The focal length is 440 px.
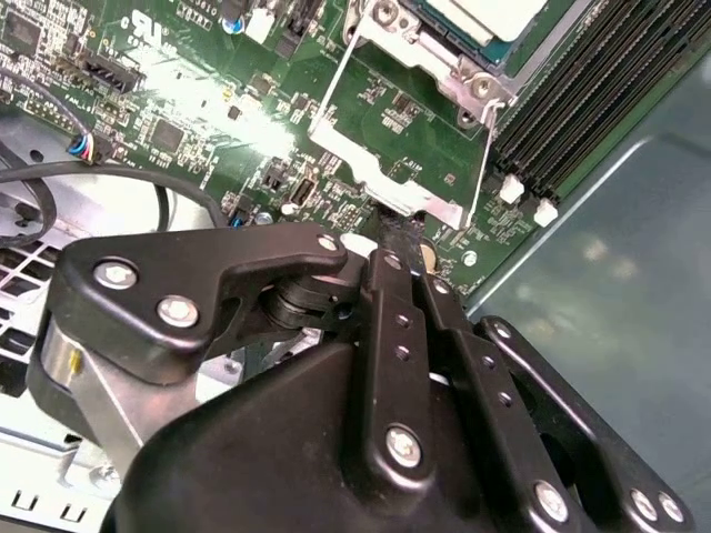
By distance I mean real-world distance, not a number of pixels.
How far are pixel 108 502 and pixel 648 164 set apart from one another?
0.258m

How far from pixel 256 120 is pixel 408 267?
0.317 ft

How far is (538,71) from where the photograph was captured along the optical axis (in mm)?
170

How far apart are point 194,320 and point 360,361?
0.030 m

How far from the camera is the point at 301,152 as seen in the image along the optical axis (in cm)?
18.7

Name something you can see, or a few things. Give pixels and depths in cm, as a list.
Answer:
- cpu cover [384, 182]: 18.9 cm

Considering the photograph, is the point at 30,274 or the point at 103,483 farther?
the point at 30,274

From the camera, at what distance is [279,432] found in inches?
2.50

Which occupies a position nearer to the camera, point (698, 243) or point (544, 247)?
point (698, 243)

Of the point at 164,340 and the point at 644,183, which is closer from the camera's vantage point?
the point at 164,340

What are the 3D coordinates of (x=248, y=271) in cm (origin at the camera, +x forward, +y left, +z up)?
(9.1, 2.2, -0.1)

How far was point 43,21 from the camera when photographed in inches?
6.21

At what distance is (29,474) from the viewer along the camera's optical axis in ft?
0.554

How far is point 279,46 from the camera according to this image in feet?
0.484

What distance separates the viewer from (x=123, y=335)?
65 millimetres

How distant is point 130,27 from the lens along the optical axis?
0.160 metres

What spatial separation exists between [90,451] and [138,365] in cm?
12.7

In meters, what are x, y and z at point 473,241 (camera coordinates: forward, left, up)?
(0.214, -0.058, 0.011)
